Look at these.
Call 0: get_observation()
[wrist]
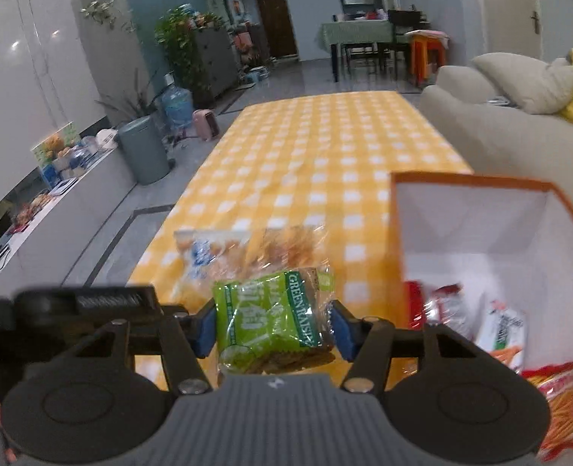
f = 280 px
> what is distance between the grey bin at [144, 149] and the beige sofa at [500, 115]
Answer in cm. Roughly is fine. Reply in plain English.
Straight line: 174 centimetres.
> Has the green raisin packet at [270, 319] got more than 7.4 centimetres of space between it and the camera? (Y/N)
Y.
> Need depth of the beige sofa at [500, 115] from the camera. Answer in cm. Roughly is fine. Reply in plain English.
Approximately 65 centimetres.
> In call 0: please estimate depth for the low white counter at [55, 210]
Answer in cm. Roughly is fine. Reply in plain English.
102 centimetres, roughly.
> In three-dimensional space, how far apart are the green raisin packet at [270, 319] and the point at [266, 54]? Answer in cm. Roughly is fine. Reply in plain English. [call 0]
Straight line: 567 centimetres.
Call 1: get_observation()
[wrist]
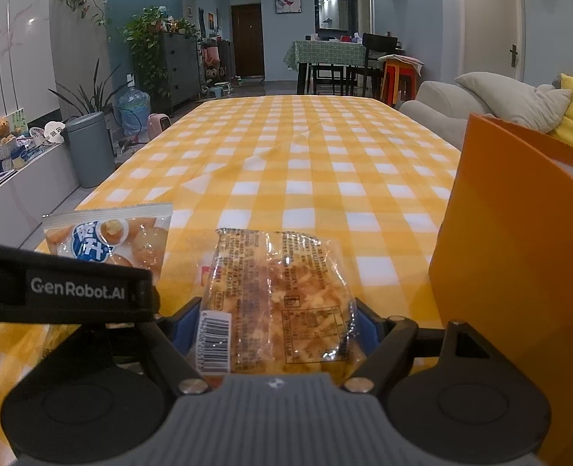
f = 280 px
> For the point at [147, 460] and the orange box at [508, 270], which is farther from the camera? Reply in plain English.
The orange box at [508, 270] lies farther out.
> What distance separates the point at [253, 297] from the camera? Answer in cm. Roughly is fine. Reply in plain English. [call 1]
It's roughly 12 centimetres from the lens.
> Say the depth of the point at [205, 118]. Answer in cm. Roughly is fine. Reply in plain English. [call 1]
That's 59 centimetres.
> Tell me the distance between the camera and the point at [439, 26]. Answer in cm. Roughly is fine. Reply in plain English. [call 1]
Approximately 168 centimetres.
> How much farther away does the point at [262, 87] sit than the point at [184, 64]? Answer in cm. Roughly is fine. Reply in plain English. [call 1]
Approximately 125 centimetres.
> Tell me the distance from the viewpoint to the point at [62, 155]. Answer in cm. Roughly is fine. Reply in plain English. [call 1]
113 centimetres.
